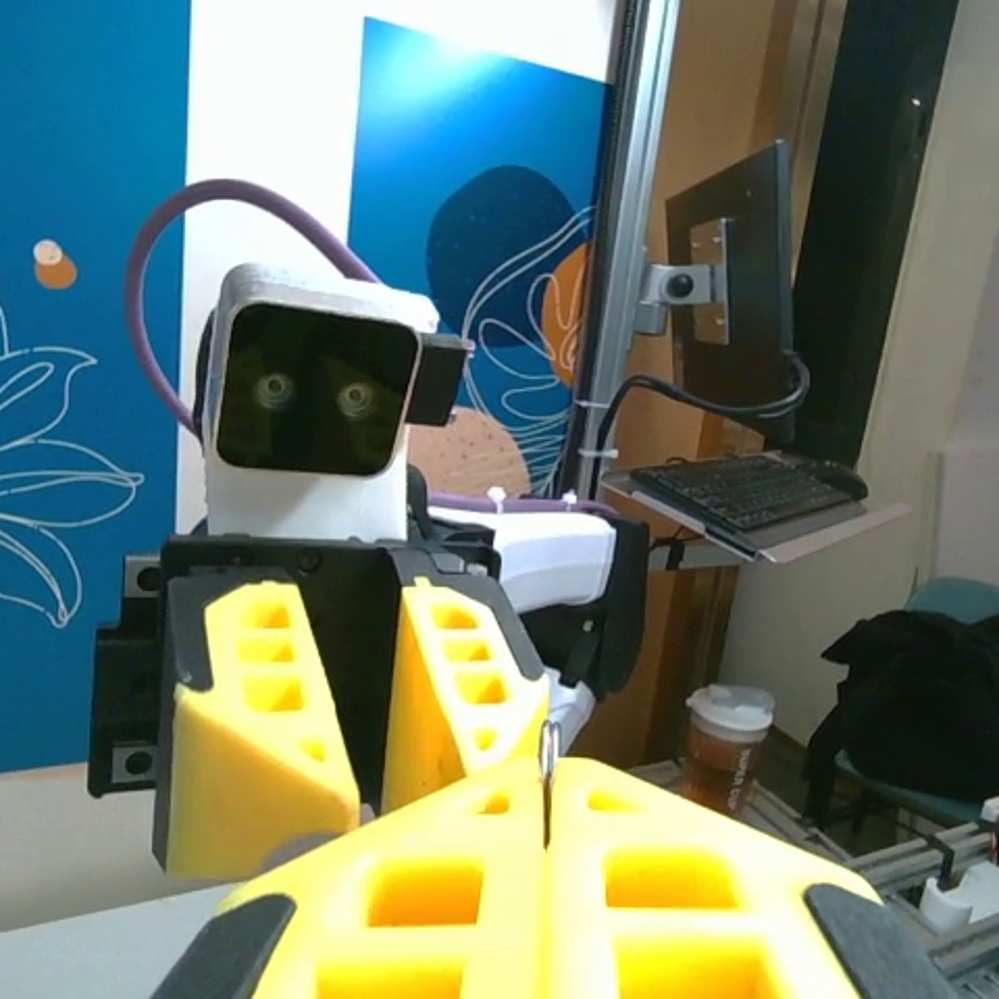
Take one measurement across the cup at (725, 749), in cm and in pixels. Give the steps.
Actual span: about 8.3 cm
Opposite edges: (686, 747), (761, 752)
Span in pixels = sqrt((761 - 686)^2 + (752 - 747)^2) = 75 px
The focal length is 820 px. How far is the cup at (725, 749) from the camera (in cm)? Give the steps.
Depth = focal length * actual span / span in pixels = 820 * 8.3 / 75 = 90.7 cm
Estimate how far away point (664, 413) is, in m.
1.06
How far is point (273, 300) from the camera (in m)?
0.17
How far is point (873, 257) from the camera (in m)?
2.43
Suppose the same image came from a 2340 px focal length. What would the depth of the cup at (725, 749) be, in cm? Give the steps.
Depth = focal length * actual span / span in pixels = 2340 * 8.3 / 75 = 259.0 cm
